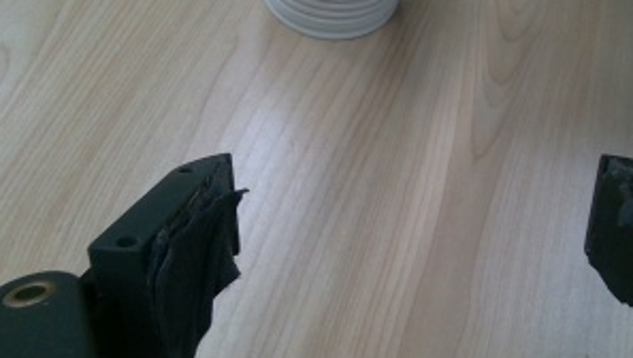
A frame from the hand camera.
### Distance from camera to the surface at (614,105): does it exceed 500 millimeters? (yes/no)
No.

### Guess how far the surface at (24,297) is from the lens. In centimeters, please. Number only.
7.1

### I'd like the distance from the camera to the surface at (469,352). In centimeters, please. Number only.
17.4

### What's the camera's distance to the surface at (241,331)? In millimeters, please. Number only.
177

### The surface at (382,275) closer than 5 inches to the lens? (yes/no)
No.

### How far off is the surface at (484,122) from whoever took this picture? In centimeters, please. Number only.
21.6

